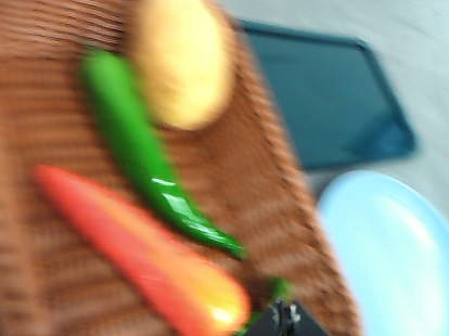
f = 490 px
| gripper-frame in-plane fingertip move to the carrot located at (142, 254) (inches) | 3.1 to the left / 1.6 down |
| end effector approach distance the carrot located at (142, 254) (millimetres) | 133 |
